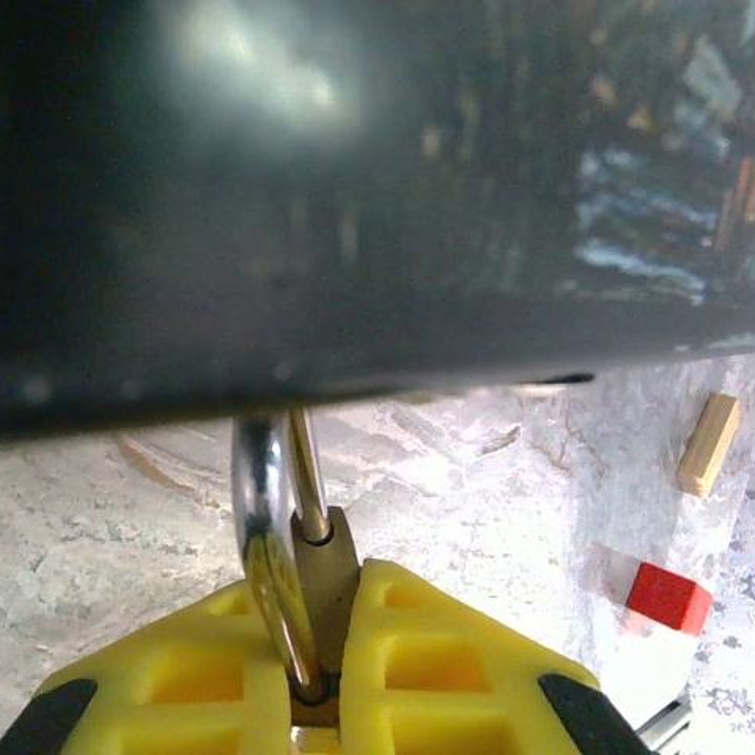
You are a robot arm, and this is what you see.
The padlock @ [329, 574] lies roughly 12 mm from the fingertips.
